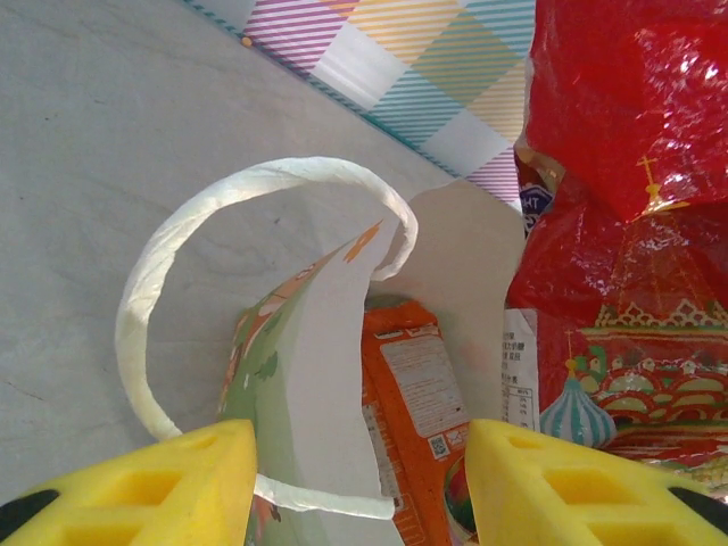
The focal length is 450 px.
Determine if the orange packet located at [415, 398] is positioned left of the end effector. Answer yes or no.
no

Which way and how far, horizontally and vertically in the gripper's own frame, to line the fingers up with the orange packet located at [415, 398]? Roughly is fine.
3 centimeters right and 11 centimeters down

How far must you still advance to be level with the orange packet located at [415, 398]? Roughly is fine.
14 centimeters

